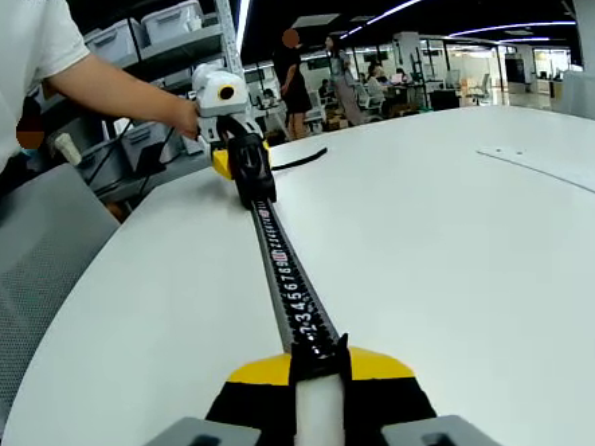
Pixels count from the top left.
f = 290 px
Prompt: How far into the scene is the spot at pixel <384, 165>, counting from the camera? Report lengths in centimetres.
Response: About 37.0 cm.

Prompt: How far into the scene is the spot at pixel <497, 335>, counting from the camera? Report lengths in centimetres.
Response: About 10.6 cm.

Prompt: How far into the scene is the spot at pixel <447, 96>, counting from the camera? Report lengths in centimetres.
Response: About 387.1 cm.

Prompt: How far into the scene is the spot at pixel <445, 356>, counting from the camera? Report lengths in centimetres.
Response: About 10.8 cm.

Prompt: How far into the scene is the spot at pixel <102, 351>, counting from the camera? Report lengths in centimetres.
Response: About 15.7 cm.

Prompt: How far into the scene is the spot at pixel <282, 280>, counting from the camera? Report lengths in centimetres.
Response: About 17.4 cm.

